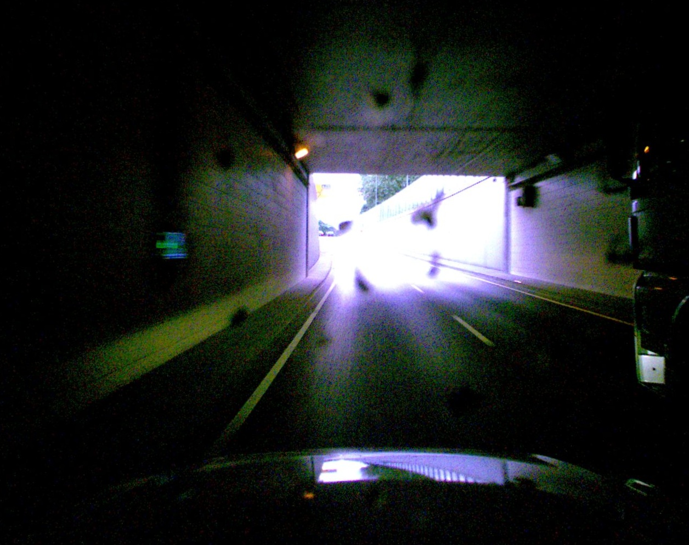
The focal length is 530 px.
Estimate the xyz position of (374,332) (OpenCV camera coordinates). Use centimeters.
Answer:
(53, 105, 947)

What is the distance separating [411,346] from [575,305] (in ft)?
21.4

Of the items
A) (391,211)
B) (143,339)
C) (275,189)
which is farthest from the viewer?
(391,211)

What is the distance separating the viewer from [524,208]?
20930mm

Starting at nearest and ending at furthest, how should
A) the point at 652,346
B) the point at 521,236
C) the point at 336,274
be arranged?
1. the point at 652,346
2. the point at 521,236
3. the point at 336,274

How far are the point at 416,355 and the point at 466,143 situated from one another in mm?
10338

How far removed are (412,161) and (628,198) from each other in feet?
51.1

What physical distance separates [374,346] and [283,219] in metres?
8.20

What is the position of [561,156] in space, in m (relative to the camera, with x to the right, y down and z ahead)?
(7.17, -3.77, 17.13)

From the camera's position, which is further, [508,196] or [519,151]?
[508,196]

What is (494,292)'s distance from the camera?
1667 centimetres

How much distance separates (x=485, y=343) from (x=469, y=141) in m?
9.36

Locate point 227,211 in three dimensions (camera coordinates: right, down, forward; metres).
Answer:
(-2.01, -1.03, 9.19)

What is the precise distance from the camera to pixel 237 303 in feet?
32.7

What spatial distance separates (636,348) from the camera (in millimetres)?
4753

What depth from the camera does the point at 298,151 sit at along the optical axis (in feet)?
58.1

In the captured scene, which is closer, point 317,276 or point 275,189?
point 275,189

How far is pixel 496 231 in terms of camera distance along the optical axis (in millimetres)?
26389

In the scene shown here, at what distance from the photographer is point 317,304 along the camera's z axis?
14192mm

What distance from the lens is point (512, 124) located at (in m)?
13.8

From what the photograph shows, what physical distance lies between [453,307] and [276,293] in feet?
15.4

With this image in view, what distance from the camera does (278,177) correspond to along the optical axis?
47.5 ft

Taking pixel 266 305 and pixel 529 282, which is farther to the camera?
pixel 529 282
